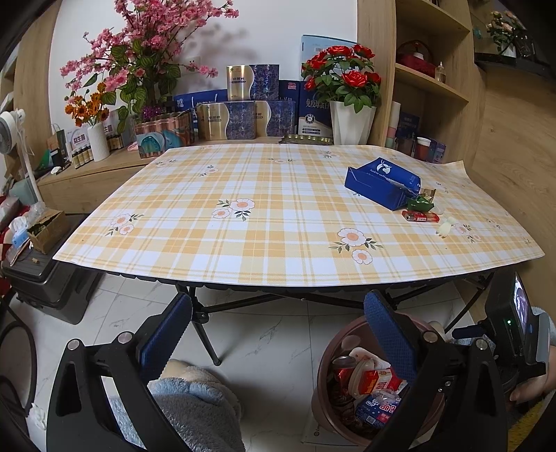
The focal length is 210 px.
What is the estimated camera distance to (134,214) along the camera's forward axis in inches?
12.16

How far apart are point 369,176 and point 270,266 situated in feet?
0.843

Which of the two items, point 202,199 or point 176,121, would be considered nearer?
point 202,199

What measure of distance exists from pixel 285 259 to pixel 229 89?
2.657 ft

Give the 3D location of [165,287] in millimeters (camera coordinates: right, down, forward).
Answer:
(-458, 232, 775)

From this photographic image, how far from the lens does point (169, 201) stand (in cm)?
34.5

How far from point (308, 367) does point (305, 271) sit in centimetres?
50.6

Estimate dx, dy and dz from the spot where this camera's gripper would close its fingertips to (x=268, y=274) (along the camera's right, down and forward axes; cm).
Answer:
(-0.9, 1.1, 9.2)

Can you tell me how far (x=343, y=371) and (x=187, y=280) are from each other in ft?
1.095

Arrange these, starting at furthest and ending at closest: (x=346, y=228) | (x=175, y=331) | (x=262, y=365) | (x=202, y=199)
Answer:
(x=262, y=365)
(x=202, y=199)
(x=346, y=228)
(x=175, y=331)

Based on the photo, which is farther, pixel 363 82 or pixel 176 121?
pixel 176 121

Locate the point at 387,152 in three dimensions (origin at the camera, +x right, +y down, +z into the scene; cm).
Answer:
(40.9, -28.9, 67.3)

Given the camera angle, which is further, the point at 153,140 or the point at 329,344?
the point at 153,140

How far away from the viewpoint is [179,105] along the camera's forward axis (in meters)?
0.817

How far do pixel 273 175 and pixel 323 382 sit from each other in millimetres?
394

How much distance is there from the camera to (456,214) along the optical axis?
1.156 ft

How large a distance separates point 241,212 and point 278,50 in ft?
3.045

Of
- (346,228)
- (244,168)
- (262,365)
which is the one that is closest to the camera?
(346,228)

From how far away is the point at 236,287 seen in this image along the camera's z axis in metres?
0.213

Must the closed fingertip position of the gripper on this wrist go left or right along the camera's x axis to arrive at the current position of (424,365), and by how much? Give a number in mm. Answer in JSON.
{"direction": "right", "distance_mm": 49}

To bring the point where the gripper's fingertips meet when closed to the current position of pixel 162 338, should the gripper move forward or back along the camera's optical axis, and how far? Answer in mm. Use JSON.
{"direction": "back", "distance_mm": 60}

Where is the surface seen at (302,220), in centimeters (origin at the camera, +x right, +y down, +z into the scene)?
(3.8, -1.5, 30.5)

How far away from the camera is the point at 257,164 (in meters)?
0.488

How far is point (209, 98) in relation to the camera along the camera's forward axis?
0.811 meters

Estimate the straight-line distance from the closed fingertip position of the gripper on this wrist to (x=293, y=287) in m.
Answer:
0.086

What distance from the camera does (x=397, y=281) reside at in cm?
21.4

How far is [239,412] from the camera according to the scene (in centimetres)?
35.0
